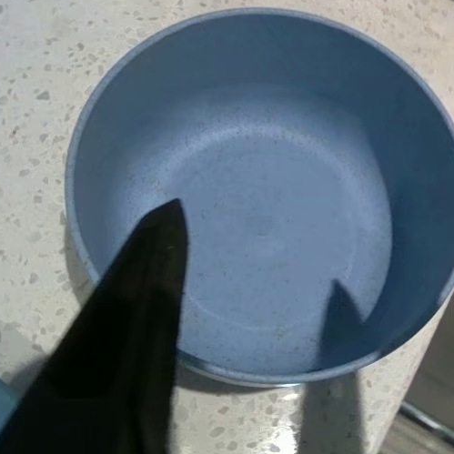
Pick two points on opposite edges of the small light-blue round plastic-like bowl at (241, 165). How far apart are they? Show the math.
Real size ≈ 12.6 cm
Edges: (122, 57), (422, 329)
Size in the image = √((422 − 122)² + (329 − 57)²) = 405 px
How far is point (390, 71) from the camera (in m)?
0.205
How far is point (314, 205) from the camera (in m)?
0.229
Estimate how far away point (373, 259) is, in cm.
22.5
